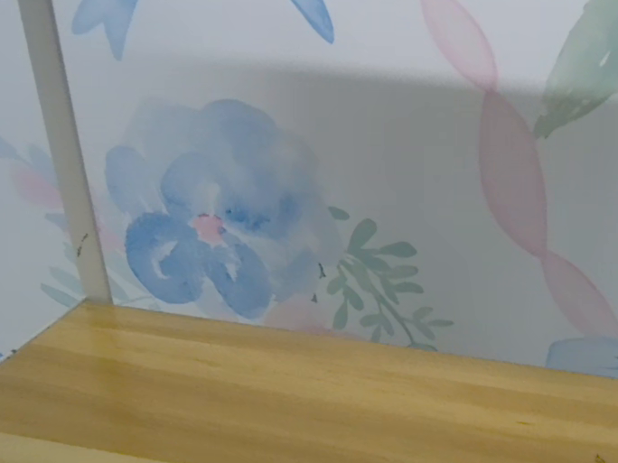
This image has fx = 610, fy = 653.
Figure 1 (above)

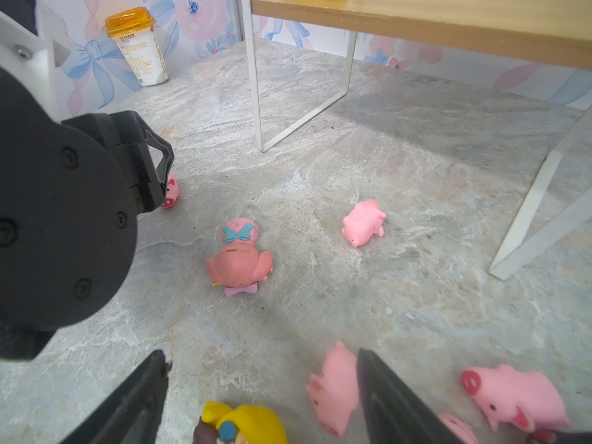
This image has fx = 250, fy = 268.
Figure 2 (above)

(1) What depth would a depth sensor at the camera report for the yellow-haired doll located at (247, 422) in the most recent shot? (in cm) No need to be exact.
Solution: 14 cm
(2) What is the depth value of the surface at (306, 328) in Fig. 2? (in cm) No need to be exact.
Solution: 21 cm
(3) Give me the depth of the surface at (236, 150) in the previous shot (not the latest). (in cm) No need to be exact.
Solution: 40 cm
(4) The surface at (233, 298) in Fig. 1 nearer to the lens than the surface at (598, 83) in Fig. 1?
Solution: nope
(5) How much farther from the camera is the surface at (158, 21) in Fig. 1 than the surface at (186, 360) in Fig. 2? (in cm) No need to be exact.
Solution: 20 cm
